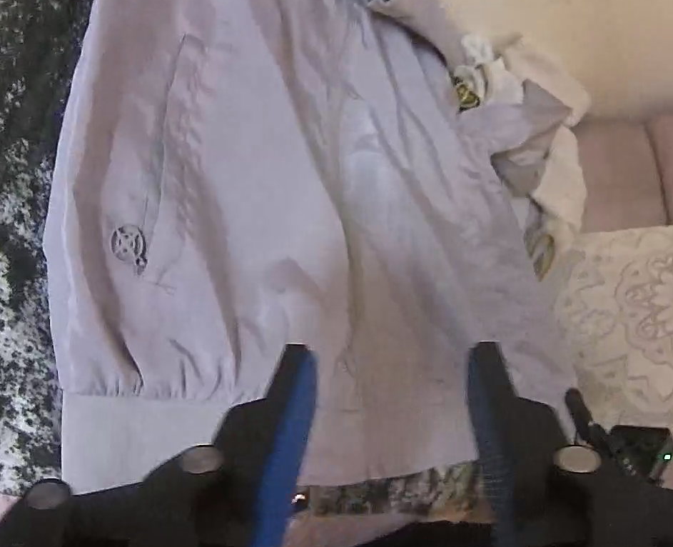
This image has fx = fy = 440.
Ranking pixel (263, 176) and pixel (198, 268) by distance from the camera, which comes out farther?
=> Pixel (263, 176)
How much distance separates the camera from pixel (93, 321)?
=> About 22.4 cm
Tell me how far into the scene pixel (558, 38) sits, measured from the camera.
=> About 74.4 cm
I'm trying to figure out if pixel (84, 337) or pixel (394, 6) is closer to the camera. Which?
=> Pixel (84, 337)
